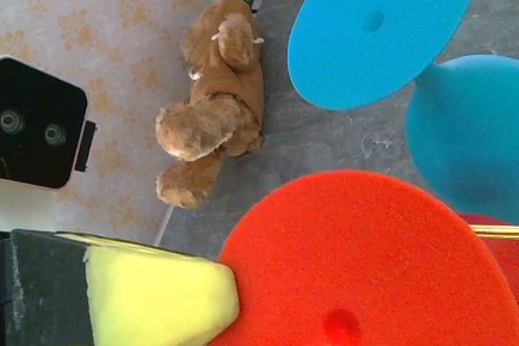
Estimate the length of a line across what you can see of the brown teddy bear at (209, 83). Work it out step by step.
Real size ≈ 26.0 cm
Edge pixels: (209, 7), (209, 193)
Size in pixels = 193 − 7 = 186 px
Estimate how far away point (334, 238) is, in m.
0.11
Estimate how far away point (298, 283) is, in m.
0.11
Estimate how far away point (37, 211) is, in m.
0.18
